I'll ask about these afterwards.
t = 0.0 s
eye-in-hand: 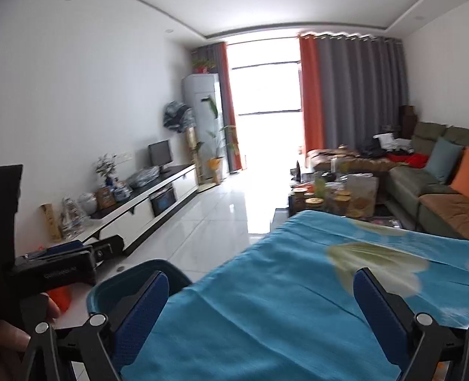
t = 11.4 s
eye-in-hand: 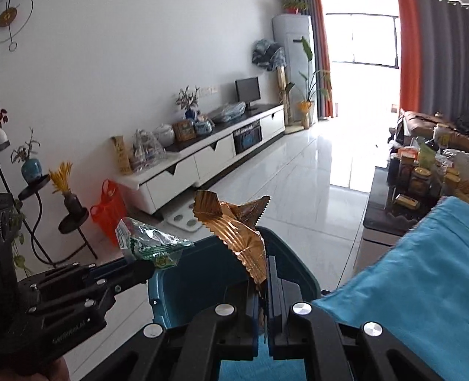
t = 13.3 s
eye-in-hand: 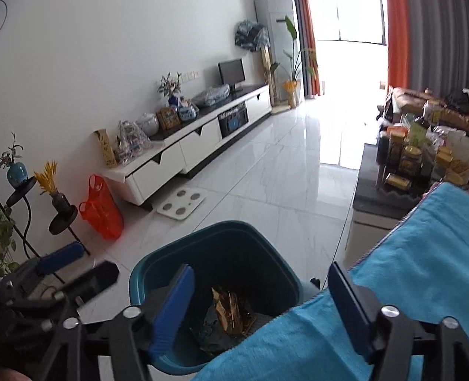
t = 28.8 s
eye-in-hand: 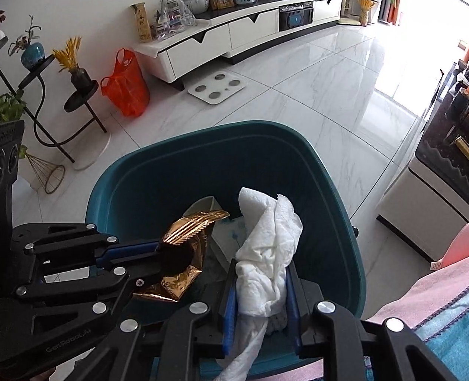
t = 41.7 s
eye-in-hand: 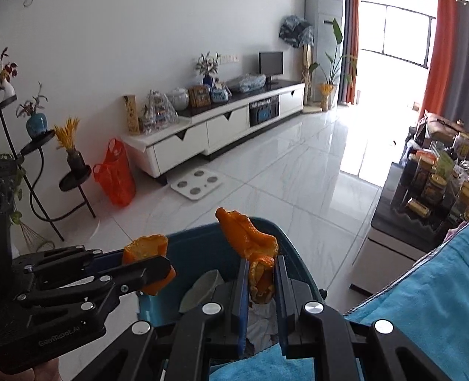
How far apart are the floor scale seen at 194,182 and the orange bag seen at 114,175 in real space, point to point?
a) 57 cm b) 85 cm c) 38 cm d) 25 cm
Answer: a
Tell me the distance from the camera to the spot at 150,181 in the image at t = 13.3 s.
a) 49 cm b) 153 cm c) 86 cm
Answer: b
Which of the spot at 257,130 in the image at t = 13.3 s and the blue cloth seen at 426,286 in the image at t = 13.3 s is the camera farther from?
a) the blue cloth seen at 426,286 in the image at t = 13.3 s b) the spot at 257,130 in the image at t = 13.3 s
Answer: b
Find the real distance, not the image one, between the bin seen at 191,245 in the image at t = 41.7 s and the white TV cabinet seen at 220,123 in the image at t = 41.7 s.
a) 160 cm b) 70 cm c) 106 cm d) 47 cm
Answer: a
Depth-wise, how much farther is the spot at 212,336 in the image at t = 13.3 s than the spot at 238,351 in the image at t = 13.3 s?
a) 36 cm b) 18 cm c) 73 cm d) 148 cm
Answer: b
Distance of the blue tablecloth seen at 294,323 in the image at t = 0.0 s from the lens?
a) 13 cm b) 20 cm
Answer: b
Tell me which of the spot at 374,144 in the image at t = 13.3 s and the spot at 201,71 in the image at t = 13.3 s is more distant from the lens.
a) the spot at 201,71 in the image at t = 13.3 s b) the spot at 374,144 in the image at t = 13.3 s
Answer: a
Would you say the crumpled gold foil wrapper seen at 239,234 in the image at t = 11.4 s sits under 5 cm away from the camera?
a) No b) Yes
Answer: a
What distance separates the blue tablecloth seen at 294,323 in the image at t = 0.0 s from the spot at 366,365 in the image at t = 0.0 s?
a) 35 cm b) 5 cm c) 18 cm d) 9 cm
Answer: d
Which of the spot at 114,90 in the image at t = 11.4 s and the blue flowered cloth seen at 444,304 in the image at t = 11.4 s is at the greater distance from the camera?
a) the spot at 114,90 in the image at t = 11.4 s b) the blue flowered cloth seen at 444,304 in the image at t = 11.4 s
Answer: a
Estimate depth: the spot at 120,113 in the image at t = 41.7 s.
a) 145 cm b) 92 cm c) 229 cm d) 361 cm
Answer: a
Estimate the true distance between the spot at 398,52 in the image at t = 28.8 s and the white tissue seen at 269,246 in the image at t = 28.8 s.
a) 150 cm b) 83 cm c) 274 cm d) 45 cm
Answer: c
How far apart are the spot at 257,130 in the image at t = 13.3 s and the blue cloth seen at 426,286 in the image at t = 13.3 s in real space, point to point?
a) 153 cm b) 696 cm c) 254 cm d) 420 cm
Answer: c
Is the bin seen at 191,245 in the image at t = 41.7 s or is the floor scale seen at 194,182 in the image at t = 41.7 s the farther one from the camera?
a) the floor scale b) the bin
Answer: a
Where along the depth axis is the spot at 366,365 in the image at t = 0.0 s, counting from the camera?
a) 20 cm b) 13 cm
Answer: b
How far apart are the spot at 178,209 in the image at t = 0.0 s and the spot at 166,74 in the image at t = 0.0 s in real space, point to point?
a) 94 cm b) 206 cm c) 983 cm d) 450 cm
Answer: b
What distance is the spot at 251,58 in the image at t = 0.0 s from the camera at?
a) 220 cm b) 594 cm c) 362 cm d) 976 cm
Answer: c
